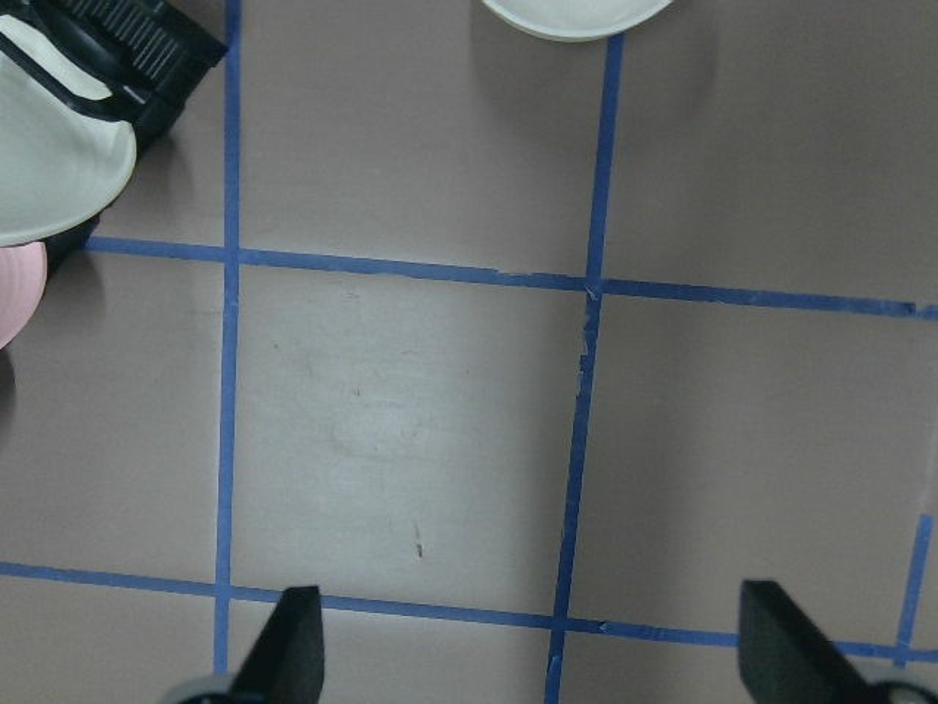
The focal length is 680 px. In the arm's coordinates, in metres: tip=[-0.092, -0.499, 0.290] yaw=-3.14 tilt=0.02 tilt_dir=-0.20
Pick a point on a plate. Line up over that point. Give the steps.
Plate: pixel (66, 162)
Where the gripper would land: (505, 391)
Error right in the picture: about -0.258 m
Error up in the picture: about 0.148 m
Picture right, in the arm's axes = (cos(yaw), sin(yaw)) = (cos(-3.14), sin(-3.14)) = (-1.000, -0.002)
Picture up, in the arm's axes = (-sin(yaw), cos(yaw)) = (0.002, -1.000)
Move = error right * picture right + error up * picture up = -0.258 * (-1.000, -0.002) + 0.148 * (0.002, -1.000) = (0.258, -0.147) m
New position = tip + move = (-0.092, -0.499) + (0.258, -0.147) = (0.166, -0.646) m
Distance to move = sqrt(0.258^2 + (-0.147)^2) = 0.297 m
Lined up already (within 0.02 m)? 0.297 >= 0.02, so no
